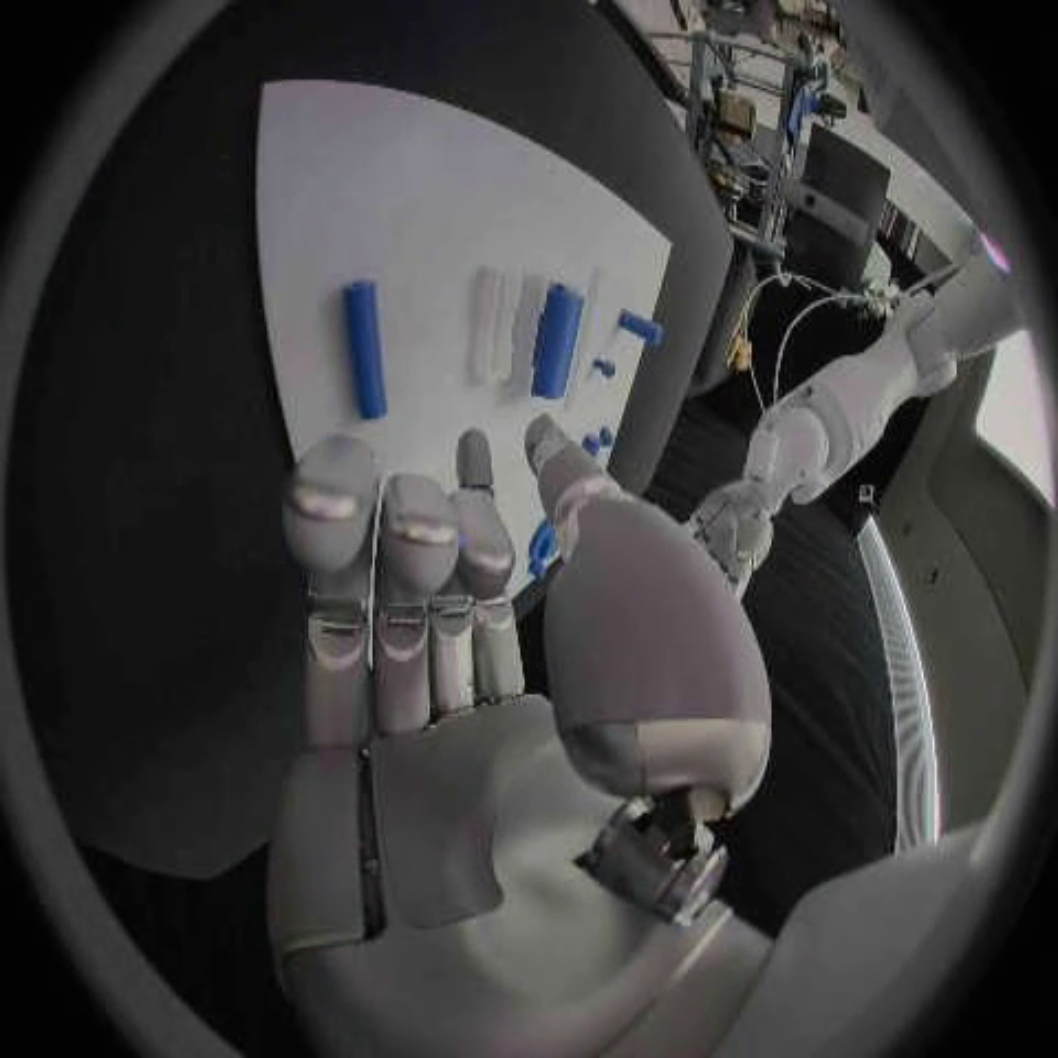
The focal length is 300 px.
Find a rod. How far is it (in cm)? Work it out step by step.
Position in the image: (369, 349)
Edges: (358, 281), (371, 419)
Apparent span = sqrt((371 - 358)^2 + (419 - 281)^2) = 139 px
True span: about 5.1 cm
Depth = focal length * true span / apparent span = 300 * 5.1 / 139 = 11.0 cm
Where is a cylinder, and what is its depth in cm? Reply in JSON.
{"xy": [556, 344], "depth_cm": 17.9}
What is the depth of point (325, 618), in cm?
7.3
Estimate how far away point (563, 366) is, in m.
0.190
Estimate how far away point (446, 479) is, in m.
0.203
